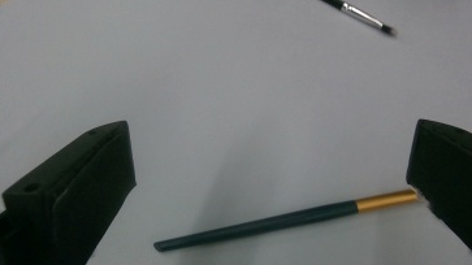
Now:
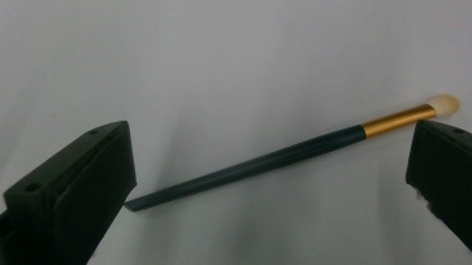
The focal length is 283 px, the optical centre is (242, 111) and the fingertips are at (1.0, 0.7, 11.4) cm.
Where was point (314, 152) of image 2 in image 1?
[313, 218]
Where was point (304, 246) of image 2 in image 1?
out of view
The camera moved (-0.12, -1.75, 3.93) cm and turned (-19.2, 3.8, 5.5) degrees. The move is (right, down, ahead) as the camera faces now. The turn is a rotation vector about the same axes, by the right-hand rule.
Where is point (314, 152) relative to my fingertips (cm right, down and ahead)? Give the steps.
Match in image 1: (313, 218)
Lens distortion: small
Corrected for the turn = (313, 218) rotated by (19.2, -3.8, -5.5) degrees = (294, 112)
Disparity in y = 112 - 152 = -40 px
Pixels from centre = 112 - 111 = 1 px
Depth = (focal length * move down - pixels from centre * move ahead) / disparity = (283 * (-1.75) - 1 * 3.93) / (-40) = (-495.25 - 3.93) / (-40) = -499.18 / (-40) = 12.5 cm
Right of the camera = (x - centre x) * depth / focal length = (314 - 242) * 12.5 / 283 = 3.2 cm
Down from the camera = (y - centre y) * depth / focal length = (152 - 111) * 12.5 / 283 = 1.8 cm
From the fingertips = (right, down, depth) - fingertips = (3.2, 1.8, 12.5) - (1.0, 0.7, 11.4) = (2.2, 1.1, 1.1) cm
Would the fingertips close on that exact spot? maybe
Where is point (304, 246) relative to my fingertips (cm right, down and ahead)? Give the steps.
Match in image 1: out of view, so can't triangulate
Depth ≈ 12.0 cm
Right of the camera = (x - centre x) * depth / focal length = (304 - 242) * 12.0 / 283 = 2.6 cm
Down from the camera = (y - centre y) * depth / focal length = (246 - 111) * 12.0 / 283 = 5.7 cm
From the fingertips = (right, down, depth) - fingertips = (2.6, 5.7, 12.0) - (1.0, 0.7, 11.4) = (1.6, 5.0, 0.6) cm
Would the fingertips close on that exact spot? no
